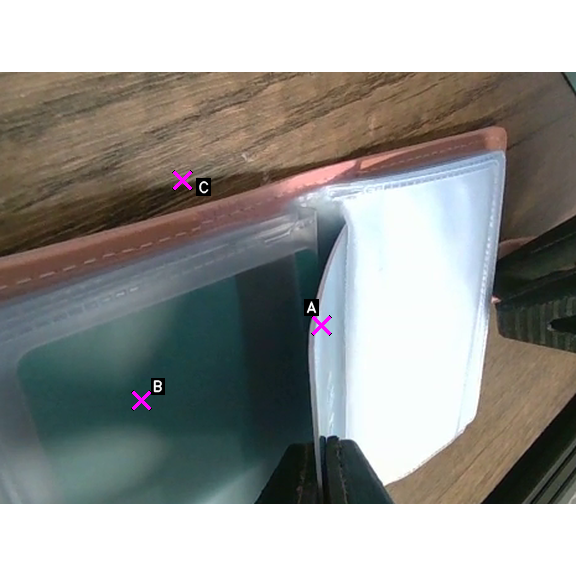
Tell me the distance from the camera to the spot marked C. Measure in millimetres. ~87 millimeters
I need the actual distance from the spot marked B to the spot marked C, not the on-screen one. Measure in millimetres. ~42 millimeters
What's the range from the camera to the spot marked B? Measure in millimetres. ~93 millimeters
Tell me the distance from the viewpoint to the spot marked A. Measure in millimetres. ~110 millimeters
